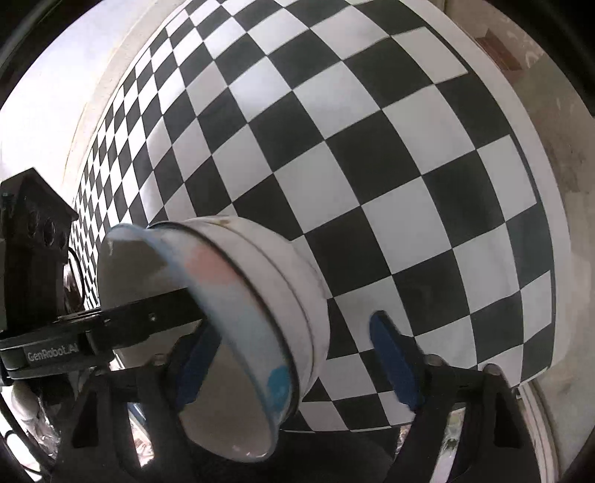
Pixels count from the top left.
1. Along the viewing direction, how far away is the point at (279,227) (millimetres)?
149 mm
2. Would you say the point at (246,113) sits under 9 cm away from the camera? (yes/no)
No
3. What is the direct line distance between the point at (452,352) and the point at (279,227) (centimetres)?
14.9 cm
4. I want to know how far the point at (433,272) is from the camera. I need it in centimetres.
11.9 cm
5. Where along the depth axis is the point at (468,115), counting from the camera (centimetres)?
9.0 cm
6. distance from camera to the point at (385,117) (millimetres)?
110 mm
